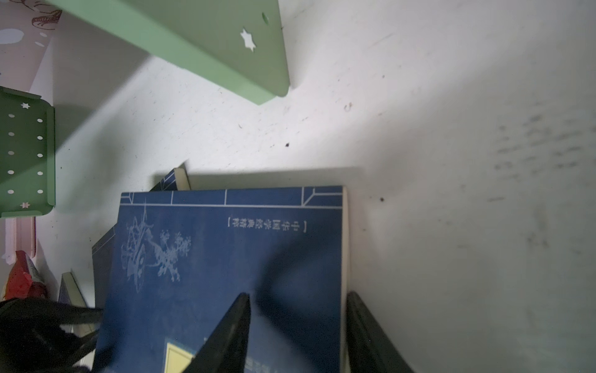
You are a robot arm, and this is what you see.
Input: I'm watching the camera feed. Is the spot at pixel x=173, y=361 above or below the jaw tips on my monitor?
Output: Below.
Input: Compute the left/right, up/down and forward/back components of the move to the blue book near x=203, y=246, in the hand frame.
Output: Left: 5.5 cm, up: 0.3 cm, forward: 3.1 cm.
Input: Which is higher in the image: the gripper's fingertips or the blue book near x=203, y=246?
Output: The blue book near x=203, y=246.
